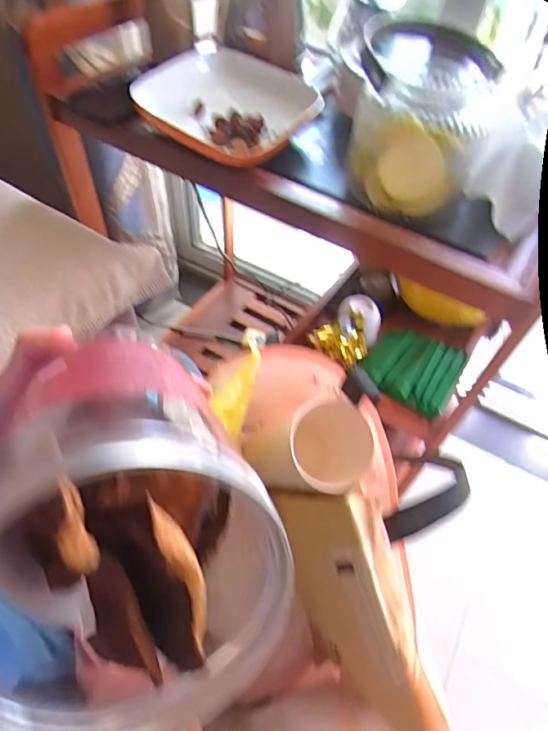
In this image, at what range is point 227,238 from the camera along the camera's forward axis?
45.91 inches

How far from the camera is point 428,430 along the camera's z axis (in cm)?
60.6

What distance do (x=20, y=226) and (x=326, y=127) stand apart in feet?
1.373

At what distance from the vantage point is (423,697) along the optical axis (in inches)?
11.78

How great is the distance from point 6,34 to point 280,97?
530mm

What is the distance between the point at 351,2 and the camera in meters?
0.584

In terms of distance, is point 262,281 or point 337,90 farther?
point 262,281

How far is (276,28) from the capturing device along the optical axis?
600mm

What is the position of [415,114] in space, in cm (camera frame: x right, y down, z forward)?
(12.6, -22.3, 40.8)

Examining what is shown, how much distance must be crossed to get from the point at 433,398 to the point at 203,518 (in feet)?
1.578

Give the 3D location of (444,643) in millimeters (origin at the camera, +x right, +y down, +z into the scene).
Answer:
(293, 478, 787)

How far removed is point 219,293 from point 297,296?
21.2 cm

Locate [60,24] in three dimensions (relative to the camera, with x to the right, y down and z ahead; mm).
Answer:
(-258, -412, 553)

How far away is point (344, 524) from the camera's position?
0.337 metres

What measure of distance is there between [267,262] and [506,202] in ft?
2.691

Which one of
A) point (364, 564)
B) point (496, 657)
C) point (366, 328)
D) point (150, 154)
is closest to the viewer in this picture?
point (364, 564)

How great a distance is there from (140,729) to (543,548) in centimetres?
101.7

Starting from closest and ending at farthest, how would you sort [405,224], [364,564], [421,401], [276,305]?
[364,564] < [405,224] < [421,401] < [276,305]

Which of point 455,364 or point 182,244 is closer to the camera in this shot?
point 455,364

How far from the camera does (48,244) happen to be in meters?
0.588

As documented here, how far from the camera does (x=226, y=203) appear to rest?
3.477 ft

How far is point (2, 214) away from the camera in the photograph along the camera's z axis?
1.973ft

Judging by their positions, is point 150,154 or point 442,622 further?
point 442,622
